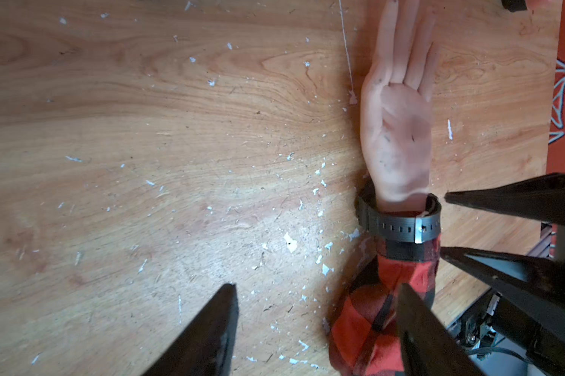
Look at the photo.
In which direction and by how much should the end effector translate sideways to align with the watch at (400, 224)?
Right 7.7 cm.

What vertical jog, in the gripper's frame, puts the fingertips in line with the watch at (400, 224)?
Down 7.1 cm.

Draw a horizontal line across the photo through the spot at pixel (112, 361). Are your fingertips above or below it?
Above.

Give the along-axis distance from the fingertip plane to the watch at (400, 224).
11.5 cm.

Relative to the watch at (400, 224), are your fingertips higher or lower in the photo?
Lower.

